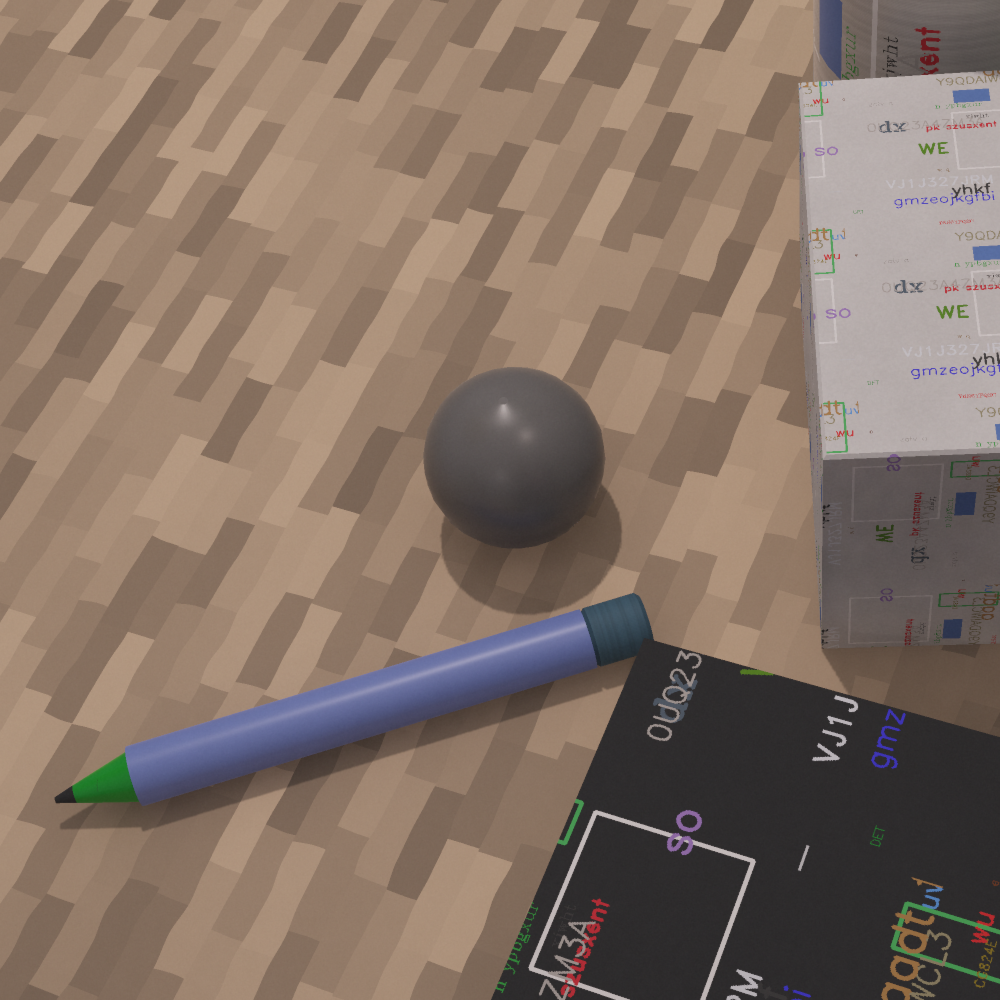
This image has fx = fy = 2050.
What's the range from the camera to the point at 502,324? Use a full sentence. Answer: By my estimate, the point at 502,324 is 569 millimeters from the camera.
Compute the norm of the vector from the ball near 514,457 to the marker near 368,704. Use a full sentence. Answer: distance from the ball near 514,457 to the marker near 368,704 is roughly 68 millimeters
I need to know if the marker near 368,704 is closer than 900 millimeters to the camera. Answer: Yes.
